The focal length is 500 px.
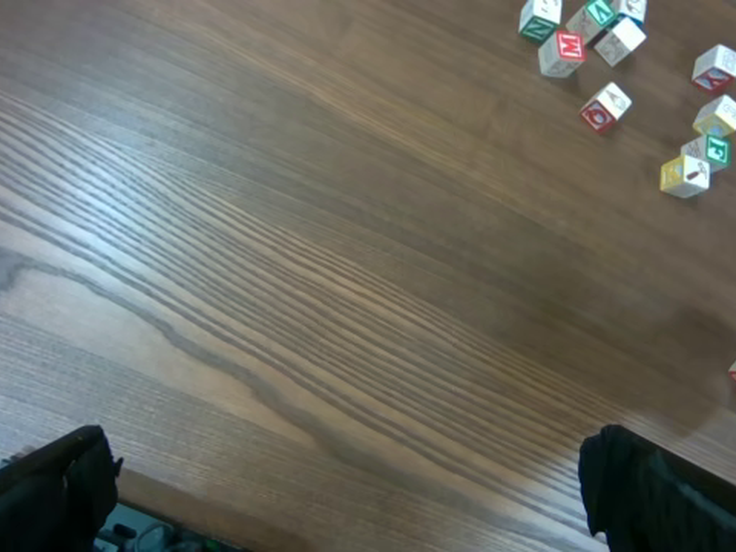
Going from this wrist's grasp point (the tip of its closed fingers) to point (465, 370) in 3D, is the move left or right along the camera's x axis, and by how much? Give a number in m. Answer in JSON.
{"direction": "right", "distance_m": 0.087}

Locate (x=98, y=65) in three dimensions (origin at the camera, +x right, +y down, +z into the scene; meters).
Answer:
(-0.227, -0.177, 0.410)

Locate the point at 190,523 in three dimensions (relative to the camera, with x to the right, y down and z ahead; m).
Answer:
(-0.130, 0.182, 0.360)

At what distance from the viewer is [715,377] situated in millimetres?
487

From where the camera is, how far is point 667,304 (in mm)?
490

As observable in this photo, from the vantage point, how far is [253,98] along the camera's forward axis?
1.429ft

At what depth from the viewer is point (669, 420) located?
0.47 m

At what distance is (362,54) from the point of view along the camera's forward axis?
18.45 inches

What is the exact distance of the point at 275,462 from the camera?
382 mm

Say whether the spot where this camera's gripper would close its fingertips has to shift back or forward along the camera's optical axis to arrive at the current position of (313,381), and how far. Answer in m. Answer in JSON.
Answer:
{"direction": "forward", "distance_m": 0.305}

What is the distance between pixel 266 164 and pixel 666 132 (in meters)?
0.42

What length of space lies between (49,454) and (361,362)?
34.0 centimetres

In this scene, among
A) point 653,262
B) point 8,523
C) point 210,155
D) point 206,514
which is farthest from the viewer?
point 653,262

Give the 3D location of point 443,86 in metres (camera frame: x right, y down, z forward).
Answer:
(0.073, -0.183, 0.482)

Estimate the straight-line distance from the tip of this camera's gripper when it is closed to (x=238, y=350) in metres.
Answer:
0.31

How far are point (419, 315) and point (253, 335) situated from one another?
0.461 ft

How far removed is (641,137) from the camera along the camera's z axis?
52.3 centimetres

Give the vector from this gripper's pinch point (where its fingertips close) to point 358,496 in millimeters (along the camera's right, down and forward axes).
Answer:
(-5, 140, 296)

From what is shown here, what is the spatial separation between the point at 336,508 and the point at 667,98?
0.53m

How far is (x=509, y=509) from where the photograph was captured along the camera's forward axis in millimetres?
417

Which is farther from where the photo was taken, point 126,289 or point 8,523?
point 126,289

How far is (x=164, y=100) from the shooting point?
417 mm

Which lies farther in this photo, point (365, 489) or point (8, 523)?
point (365, 489)

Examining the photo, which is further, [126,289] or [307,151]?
[307,151]

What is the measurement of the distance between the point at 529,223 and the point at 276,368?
26.9 cm

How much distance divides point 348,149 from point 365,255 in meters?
0.10

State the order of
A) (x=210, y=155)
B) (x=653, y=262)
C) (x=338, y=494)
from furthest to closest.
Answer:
(x=653, y=262), (x=210, y=155), (x=338, y=494)
